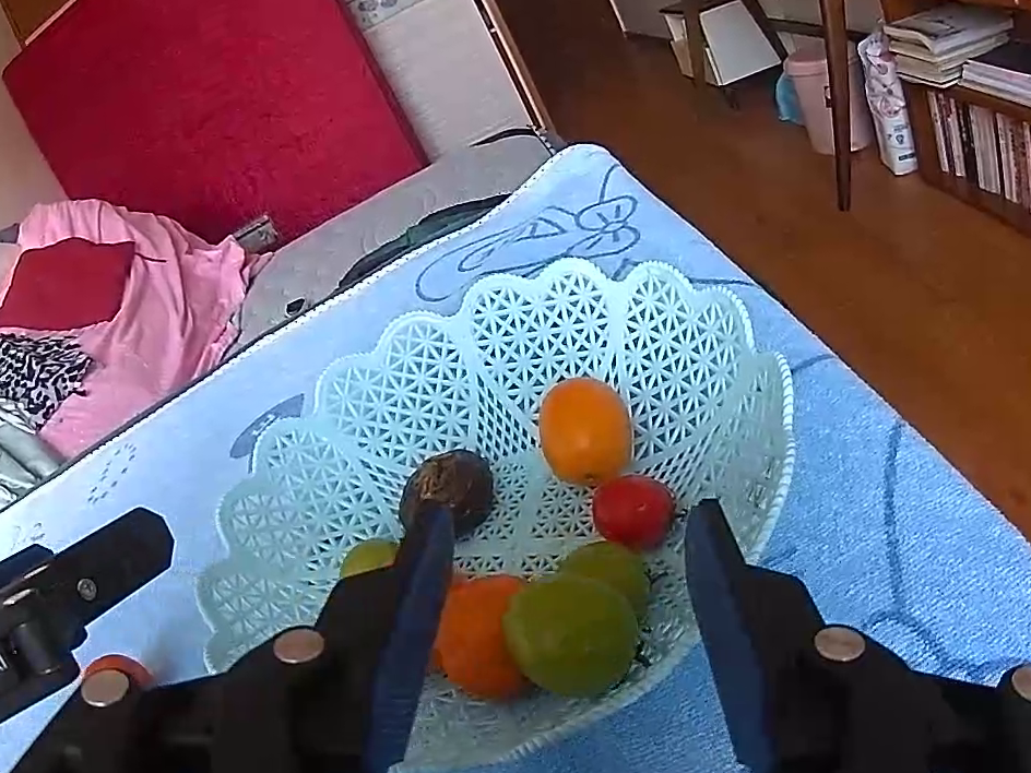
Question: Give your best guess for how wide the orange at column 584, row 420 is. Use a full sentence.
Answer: The real width of the orange at column 584, row 420 is roughly 3 centimeters.

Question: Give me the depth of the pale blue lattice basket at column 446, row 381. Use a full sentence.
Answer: The pale blue lattice basket at column 446, row 381 appears at a camera distance of 30 centimeters.

